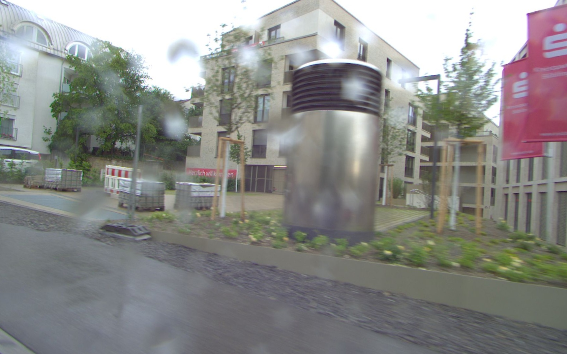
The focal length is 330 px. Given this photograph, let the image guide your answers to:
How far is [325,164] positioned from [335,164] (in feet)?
0.58

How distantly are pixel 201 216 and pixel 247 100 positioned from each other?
3.13 m

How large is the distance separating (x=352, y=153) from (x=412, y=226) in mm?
4139

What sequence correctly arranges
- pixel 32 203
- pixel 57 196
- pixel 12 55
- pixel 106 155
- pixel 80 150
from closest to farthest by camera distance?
pixel 32 203 → pixel 57 196 → pixel 12 55 → pixel 80 150 → pixel 106 155

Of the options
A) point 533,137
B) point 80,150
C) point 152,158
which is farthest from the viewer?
point 152,158

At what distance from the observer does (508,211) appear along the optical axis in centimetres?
3003

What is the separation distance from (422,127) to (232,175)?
2519 cm

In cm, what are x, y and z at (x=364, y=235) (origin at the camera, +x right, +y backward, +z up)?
(138, -576, -96)

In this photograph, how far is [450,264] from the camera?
479 cm

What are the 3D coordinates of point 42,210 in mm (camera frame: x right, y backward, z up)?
(-5768, -7726, -774)

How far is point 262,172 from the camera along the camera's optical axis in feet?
99.4

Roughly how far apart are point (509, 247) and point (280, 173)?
2049 cm

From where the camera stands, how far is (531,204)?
26.3 metres

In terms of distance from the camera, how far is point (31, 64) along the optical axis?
29642mm

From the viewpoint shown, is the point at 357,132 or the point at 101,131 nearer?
the point at 357,132

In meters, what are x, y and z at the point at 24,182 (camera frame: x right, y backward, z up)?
(-12.04, -14.99, -0.23)

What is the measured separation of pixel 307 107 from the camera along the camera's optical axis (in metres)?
6.11

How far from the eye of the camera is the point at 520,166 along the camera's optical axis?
95.5 feet

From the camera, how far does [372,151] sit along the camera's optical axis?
5862 millimetres

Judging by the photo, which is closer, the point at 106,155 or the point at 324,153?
the point at 324,153

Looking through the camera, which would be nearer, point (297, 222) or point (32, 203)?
point (297, 222)

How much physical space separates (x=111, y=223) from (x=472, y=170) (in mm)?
54115

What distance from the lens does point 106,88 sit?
29759mm
